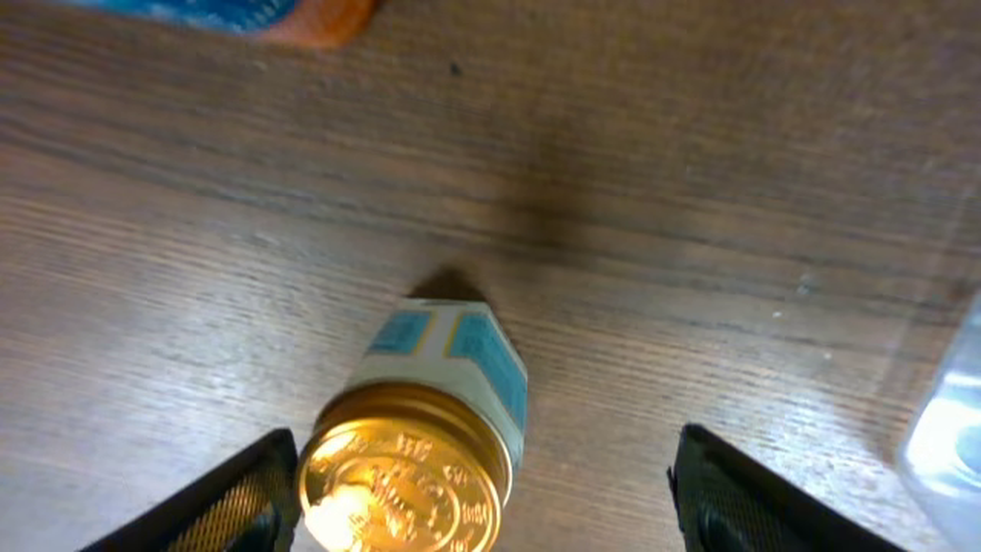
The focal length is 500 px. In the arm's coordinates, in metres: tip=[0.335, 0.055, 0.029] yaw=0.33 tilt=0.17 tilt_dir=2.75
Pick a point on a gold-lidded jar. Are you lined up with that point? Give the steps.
Gold-lidded jar: pixel (406, 473)
Going straight down, the gripper lands at: (487, 453)
Error right in the picture ≈ -0.013 m
Error up in the picture ≈ 0.002 m
Picture right, in the arm's axes = (cos(yaw), sin(yaw)) = (cos(0.33), sin(0.33)) = (0.946, 0.324)
Picture up, in the arm's axes = (-sin(yaw), cos(yaw)) = (-0.324, 0.946)
Move = error right × picture right + error up × picture up = -0.013 × (0.946, 0.324) + 0.002 × (-0.324, 0.946) = (-0.013, -0.002) m
Goal = tip + move = (0.335, 0.055) + (-0.013, -0.002) = (0.322, 0.053) m
Length of the move = √((-0.013)² + (-0.002)²) = 0.013 m
Lined up (within 0.02 m)? 0.013 < 0.02, so yes
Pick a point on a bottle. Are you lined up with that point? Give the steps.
Bottle: pixel (314, 23)
Going straight down, the gripper lands at: (487, 453)
Error right in the picture ≈ -0.037 m
Error up in the picture ≈ 0.077 m
Picture right, in the arm's axes = (cos(yaw), sin(yaw)) = (cos(0.33), sin(0.33)) = (0.946, 0.324)
Picture up, in the arm's axes = (-sin(yaw), cos(yaw)) = (-0.324, 0.946)
Move = error right × picture right + error up × picture up = -0.037 × (0.946, 0.324) + 0.077 × (-0.324, 0.946) = (-0.060, 0.061) m
Goal = tip + move = (0.335, 0.055) + (-0.060, 0.061) = (0.275, 0.116) m
Length of the move = √((-0.060)² + 0.061²) = 0.086 m
Lined up (within 0.02 m)? 0.086 ≥ 0.02, so no
